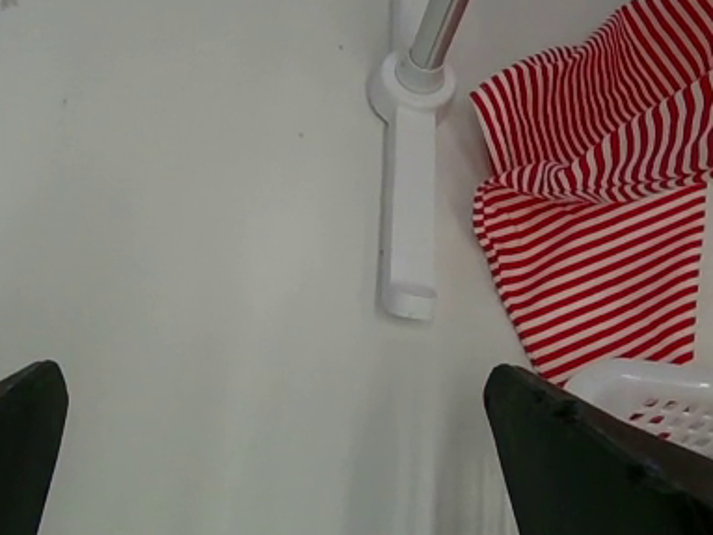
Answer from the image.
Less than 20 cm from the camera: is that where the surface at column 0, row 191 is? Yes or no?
No.
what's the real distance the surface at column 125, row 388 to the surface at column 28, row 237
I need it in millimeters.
121 mm.
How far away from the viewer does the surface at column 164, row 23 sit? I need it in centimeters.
54.5 cm.
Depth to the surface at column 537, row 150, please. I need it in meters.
0.517 m.
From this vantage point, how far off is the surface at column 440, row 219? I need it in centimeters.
50.0 cm.
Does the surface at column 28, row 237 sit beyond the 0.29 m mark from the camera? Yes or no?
Yes.
